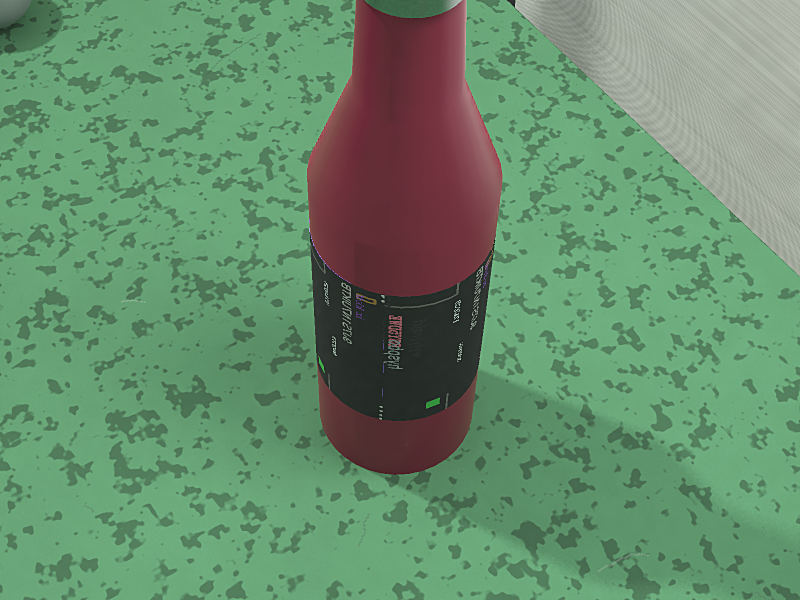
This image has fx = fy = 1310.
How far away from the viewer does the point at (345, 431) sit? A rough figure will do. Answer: The depth is 0.48m.
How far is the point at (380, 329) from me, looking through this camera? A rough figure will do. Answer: The point at (380, 329) sits about 0.42m away.
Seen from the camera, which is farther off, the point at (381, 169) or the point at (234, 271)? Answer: It's the point at (234, 271).
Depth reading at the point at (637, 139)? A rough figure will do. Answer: 0.60m.
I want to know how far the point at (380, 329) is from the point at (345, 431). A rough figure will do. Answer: About 0.08m.
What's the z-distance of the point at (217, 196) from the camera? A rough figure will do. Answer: Depth: 0.57m.
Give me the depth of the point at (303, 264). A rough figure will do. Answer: 0.55m, roughly.
